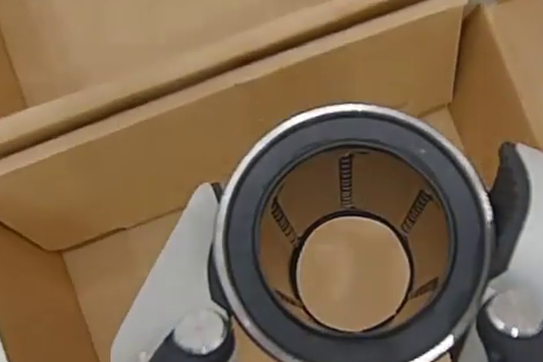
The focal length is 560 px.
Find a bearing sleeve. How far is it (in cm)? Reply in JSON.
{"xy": [259, 307], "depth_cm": 9.5}
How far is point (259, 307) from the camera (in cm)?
9.5
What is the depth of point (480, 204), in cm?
9.6
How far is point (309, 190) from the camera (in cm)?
11.2
